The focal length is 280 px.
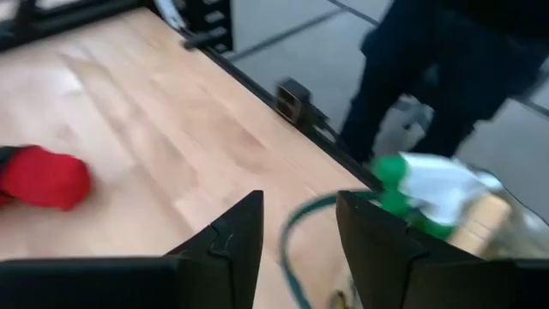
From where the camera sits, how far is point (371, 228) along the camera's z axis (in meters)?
0.07

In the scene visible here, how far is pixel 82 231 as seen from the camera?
30.5 centimetres

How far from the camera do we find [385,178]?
17.2cm

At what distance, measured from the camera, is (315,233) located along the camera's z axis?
319 millimetres

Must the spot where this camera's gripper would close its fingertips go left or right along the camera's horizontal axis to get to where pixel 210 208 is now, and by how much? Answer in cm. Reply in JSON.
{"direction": "left", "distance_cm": 8.9}

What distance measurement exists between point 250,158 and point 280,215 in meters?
0.09

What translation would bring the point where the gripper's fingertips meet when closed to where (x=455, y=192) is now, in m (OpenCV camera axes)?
(0.104, 0.004, 0.066)

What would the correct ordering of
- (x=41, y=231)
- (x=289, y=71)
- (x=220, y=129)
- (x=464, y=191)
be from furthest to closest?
(x=289, y=71) > (x=220, y=129) > (x=41, y=231) > (x=464, y=191)

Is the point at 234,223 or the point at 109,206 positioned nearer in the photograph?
the point at 234,223

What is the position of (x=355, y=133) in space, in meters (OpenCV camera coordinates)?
(0.331, -0.100, 1.165)

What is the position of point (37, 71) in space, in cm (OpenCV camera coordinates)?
(-39.4, -14.1, 45.2)

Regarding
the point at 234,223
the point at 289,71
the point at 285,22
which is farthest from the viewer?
the point at 285,22

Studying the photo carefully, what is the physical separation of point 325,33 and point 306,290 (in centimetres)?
219.1

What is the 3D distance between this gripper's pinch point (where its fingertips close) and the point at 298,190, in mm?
244

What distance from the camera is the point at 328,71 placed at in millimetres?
1858

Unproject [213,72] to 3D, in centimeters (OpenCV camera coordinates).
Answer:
(-10.9, -14.5, 47.6)

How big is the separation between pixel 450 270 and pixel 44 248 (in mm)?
378

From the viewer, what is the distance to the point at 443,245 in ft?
0.21

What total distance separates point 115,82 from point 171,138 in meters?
0.16

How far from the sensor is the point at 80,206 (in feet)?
1.05

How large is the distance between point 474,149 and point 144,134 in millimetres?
1672

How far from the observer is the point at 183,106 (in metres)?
0.42

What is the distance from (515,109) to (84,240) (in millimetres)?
2223

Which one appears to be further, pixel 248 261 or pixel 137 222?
pixel 137 222

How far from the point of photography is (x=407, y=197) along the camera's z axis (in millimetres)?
177

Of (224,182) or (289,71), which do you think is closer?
(224,182)

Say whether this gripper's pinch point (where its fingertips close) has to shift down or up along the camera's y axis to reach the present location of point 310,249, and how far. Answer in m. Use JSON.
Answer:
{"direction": "down", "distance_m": 0.083}
